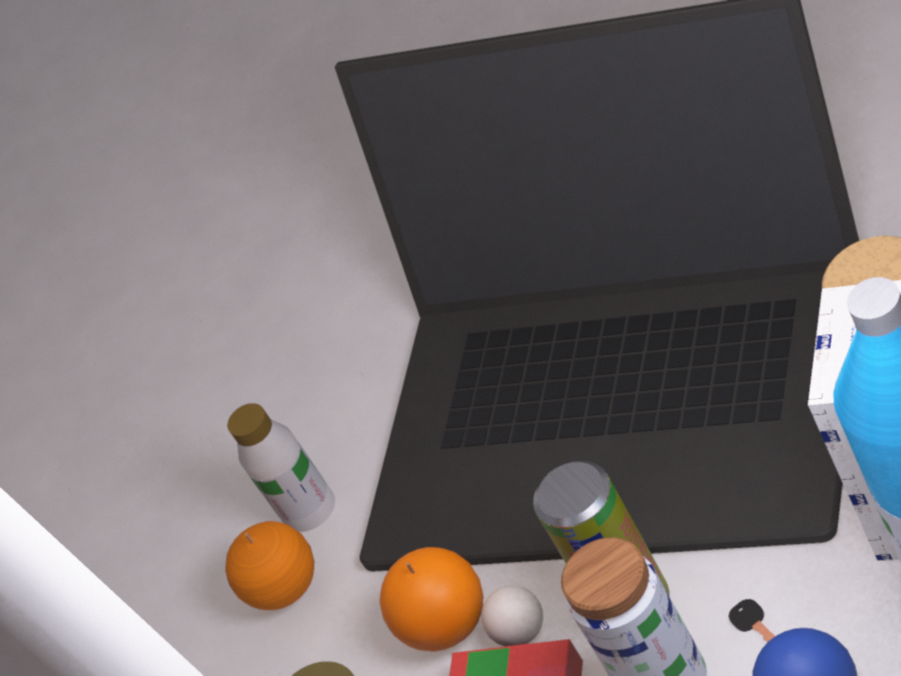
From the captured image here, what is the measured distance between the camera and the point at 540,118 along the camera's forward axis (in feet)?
5.97

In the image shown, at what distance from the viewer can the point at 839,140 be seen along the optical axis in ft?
6.28

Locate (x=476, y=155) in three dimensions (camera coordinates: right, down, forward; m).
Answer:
(0.019, -0.137, 1.854)

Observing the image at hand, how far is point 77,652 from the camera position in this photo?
1234mm

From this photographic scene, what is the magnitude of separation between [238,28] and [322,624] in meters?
0.72

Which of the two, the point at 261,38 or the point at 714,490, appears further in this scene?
the point at 261,38

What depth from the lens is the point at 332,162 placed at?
2.13 meters

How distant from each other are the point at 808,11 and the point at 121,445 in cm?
66.3

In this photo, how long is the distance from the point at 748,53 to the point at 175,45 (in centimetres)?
75.6

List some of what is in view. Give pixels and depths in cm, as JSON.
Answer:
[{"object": "key", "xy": [749, 618], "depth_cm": 165.2}, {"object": "laptop", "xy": [608, 278], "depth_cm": 187.6}]

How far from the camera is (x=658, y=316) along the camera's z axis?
6.063 ft

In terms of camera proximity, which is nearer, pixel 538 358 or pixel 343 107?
pixel 538 358

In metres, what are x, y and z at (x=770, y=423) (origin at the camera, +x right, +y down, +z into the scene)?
(0.226, 0.061, 1.742)

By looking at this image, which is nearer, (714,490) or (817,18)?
(714,490)

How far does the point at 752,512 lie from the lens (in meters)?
1.70

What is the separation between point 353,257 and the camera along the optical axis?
6.694 feet

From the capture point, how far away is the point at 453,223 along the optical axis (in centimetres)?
189.2

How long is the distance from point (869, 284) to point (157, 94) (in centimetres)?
105.7
